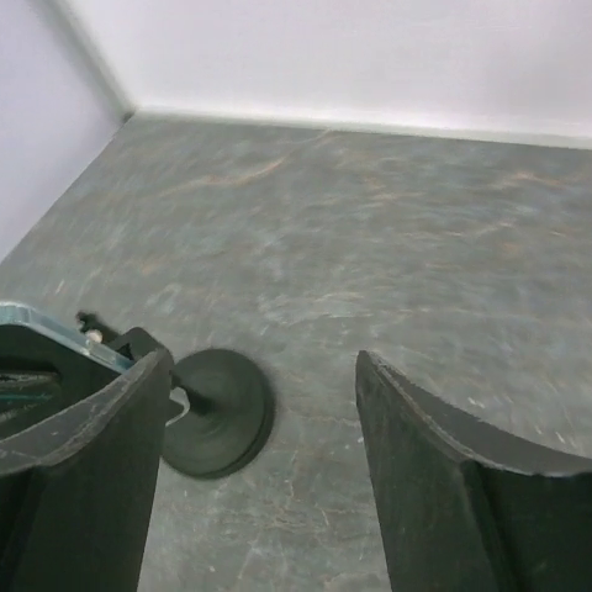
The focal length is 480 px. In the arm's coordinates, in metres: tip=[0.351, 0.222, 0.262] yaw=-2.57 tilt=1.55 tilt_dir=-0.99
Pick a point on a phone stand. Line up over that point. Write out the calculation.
Phone stand: at (220, 426)
Where the gripper would land: (384, 541)
Error right in the picture ~ -0.120 m
Error up in the picture ~ 0.094 m
Picture right, in the arm's axes = (cos(yaw), sin(yaw)) = (cos(-2.57), sin(-2.57)) = (-0.841, -0.541)
Picture up, in the arm's axes = (-sin(yaw), cos(yaw)) = (0.541, -0.841)
Move = error right * picture right + error up * picture up = -0.120 * (-0.841, -0.541) + 0.094 * (0.541, -0.841) = (0.152, -0.014) m
New position = tip + move = (0.351, 0.222) + (0.152, -0.014) = (0.503, 0.208) m
Distance to move = sqrt(0.152**2 + (-0.014)**2) = 0.153 m
Already lined up (within 0.02 m)? 0.153 >= 0.02, so no
